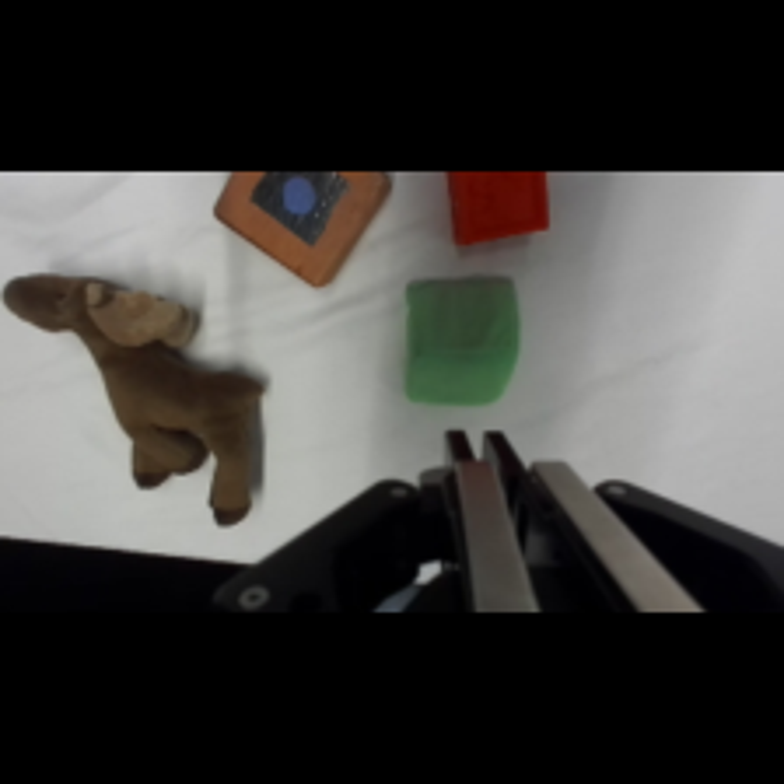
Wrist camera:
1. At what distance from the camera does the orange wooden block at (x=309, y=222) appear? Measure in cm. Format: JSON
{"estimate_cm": 28.9}
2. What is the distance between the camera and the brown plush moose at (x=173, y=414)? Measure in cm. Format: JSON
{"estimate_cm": 32.1}
